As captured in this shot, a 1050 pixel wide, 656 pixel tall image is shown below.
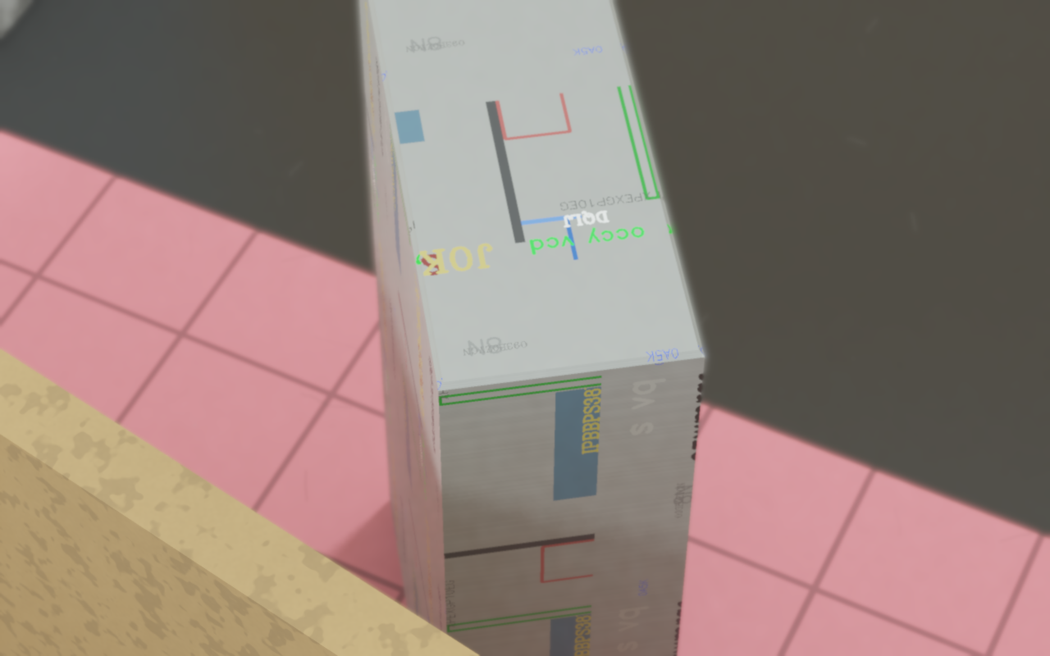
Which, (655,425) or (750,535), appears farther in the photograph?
(750,535)

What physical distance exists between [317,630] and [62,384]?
0.25m

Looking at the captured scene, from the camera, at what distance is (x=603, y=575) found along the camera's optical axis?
0.41 metres

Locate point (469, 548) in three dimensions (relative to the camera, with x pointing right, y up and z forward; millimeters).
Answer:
(-8, -33, 402)

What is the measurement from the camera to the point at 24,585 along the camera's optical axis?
15.37 inches

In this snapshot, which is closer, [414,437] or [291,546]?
[291,546]

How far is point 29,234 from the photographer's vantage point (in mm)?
602

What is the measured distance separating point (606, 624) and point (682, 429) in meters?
0.05

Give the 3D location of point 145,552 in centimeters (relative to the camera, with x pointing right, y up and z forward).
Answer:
(-5.0, -3.0, 35.3)

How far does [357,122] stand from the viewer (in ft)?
5.63

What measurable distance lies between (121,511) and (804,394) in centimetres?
125.1

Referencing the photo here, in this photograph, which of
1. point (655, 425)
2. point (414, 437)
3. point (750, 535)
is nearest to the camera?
point (655, 425)

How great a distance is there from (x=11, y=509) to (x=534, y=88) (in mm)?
101

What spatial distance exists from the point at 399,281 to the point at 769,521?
15.2 cm

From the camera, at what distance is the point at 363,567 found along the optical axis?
547mm

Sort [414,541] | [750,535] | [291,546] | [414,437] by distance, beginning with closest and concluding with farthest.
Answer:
1. [291,546]
2. [414,437]
3. [414,541]
4. [750,535]

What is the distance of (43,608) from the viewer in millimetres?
392

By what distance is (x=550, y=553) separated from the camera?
406mm

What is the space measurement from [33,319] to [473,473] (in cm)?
22.5

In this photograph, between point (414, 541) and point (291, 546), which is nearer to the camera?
point (291, 546)

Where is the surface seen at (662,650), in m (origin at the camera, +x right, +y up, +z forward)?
(0.022, -0.052, 0.434)

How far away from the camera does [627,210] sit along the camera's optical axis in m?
0.39

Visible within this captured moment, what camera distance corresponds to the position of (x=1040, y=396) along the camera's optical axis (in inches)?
62.26
